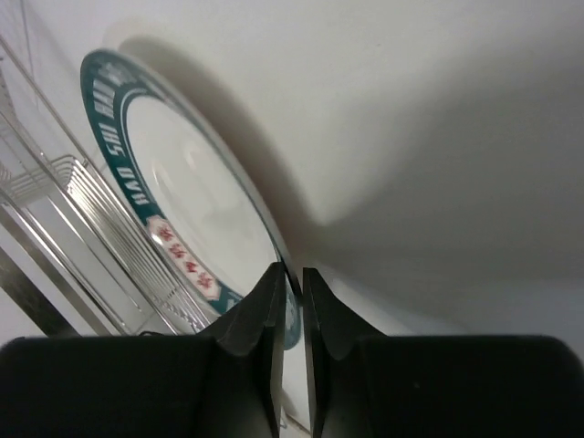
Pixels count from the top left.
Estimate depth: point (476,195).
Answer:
8.2 centimetres.
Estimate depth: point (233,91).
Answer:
12.7 centimetres.
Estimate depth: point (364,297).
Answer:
14.4 centimetres.
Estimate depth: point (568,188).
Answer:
6.8 centimetres.
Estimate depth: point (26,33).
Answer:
27.5 centimetres.
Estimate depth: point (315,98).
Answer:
10.0 centimetres.
